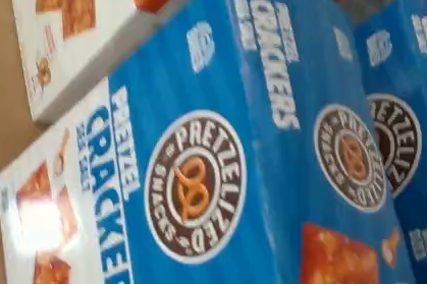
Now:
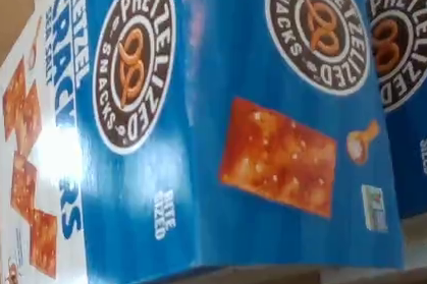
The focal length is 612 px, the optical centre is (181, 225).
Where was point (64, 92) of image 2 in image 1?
[107, 201]
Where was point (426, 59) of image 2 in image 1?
[408, 164]
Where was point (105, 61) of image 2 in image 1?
[159, 181]
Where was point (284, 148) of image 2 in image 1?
[344, 260]
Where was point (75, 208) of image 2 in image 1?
out of view
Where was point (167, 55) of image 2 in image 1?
[237, 185]
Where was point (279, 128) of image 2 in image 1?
[338, 245]
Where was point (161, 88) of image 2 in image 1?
[232, 212]
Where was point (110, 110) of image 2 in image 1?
[168, 223]
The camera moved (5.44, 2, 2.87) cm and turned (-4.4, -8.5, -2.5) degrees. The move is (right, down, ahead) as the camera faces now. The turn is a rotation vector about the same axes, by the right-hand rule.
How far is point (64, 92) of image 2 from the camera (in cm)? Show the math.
Same point in image 1: (107, 201)
Lens distortion: small
Corrected for the turn = (107, 201) rotated by (4.4, 8.5, 2.5) degrees = (200, 153)
Parallax in x = 200 − 64 = 136 px
Pixels from centre = 200 − 181 = 19 px
Depth = (focal length × move right − pixels from centre × move ahead) / parallax = (612 × 5.44 − 19 × 2.87) / 136 = (3329.28 − 54.53) / 136 = 3274.75 / 136 = 24.1 cm
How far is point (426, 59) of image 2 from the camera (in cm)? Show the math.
Same point in image 1: (408, 164)
Lens distortion: small
Corrected for the turn = (408, 164) rotated by (4.4, 8.5, 2.5) degrees = (525, 123)
Parallax in x = 525 − 426 = 99 px
Pixels from centre = 525 − 181 = 344 px
Depth = (focal length × move right − pixels from centre × move ahead) / parallax = (612 × 5.44 − 344 × 2.87) / 99 = (3329.28 − 987.28) / 99 = 2342 / 99 = 23.7 cm
